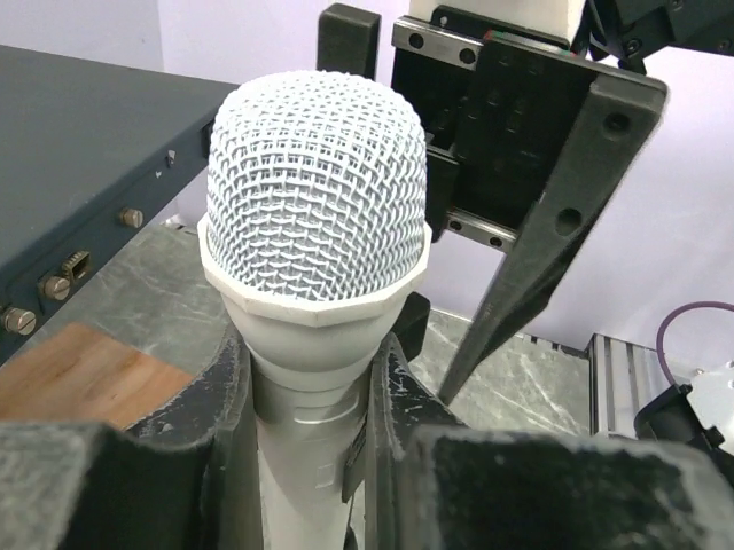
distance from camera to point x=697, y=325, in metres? Close to 0.662 metres.
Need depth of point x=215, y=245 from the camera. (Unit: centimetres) Its depth is about 9.5 centimetres.
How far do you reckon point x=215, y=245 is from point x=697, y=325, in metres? Estimated: 0.735 metres.
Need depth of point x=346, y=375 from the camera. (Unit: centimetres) It's roughly 10.5 centimetres from the lens.
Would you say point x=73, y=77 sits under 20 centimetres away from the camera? nope
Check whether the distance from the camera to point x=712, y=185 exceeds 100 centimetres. nope
